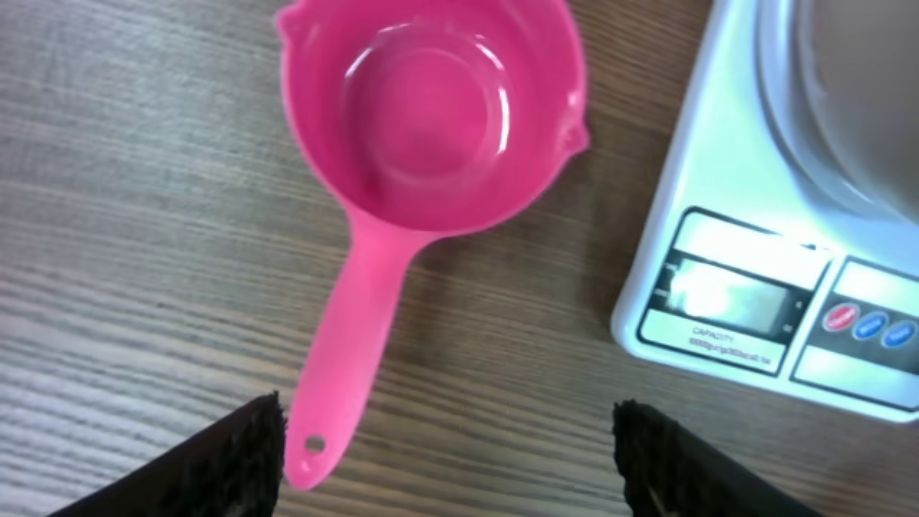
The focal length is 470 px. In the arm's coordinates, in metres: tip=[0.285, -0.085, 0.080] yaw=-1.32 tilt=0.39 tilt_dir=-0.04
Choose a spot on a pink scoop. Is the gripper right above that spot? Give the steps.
Pink scoop: pixel (435, 85)
Spot straight below the gripper: (430, 325)
Gap right in the image ≈ 0.001 m
Gap up in the image ≈ 0.091 m
Image right, in the arm's axes = (cos(yaw), sin(yaw)) = (cos(-1.32), sin(-1.32)) = (0.248, -0.969)
Image up, in the arm's axes = (-sin(yaw), cos(yaw)) = (0.969, 0.248)
Move = gap right × image right + gap up × image up = 0.001 × (0.248, -0.969) + 0.091 × (0.969, 0.248) = (0.088, 0.022) m
New position = tip + move = (0.285, -0.085) + (0.088, 0.022) = (0.373, -0.063) m
Length of the move = √(0.088² + 0.022²) = 0.091 m
Lined up (within 0.02 m)? 0.091 ≥ 0.02, so no
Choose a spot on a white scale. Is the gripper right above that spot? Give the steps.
White scale: pixel (767, 303)
Spot straight below the gripper: (430, 325)
Gap right in the image ≈ 0.132 m
Gap up in the image ≈ 0.011 m
Image right, in the arm's axes = (cos(yaw), sin(yaw)) = (cos(-1.32), sin(-1.32)) = (0.248, -0.969)
Image up, in the arm's axes = (-sin(yaw), cos(yaw)) = (0.969, 0.248)
Move = gap right × image right + gap up × image up = 0.132 × (0.248, -0.969) + 0.011 × (0.969, 0.248) = (0.043, -0.125) m
New position = tip + move = (0.285, -0.085) + (0.043, -0.125) = (0.328, -0.210) m
Length of the move = √(0.043² + (-0.125)²) = 0.132 m
Lined up (within 0.02 m)? 0.132 ≥ 0.02, so no
